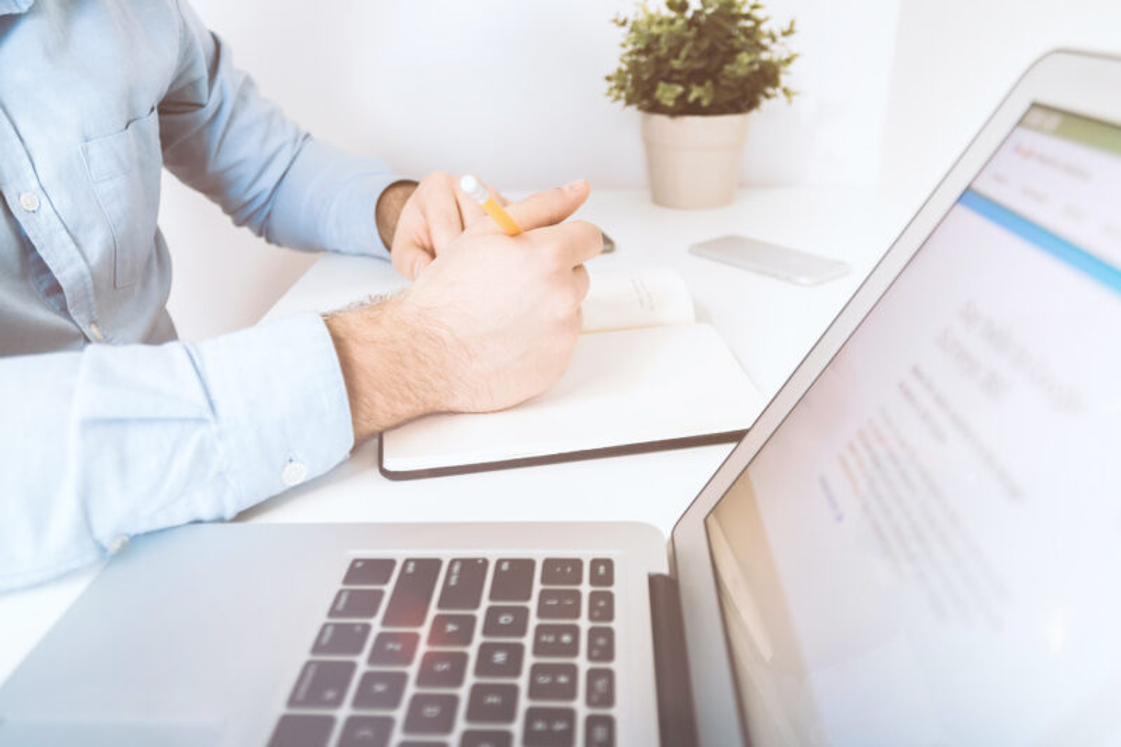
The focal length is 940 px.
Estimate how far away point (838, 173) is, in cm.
103.7
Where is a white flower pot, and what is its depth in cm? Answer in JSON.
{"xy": [694, 157], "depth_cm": 88.2}
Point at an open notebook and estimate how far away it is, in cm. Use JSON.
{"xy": [600, 391], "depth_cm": 53.6}
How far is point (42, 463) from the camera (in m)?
0.428
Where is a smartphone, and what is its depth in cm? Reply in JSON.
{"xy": [771, 259], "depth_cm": 74.2}
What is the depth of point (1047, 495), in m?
0.276
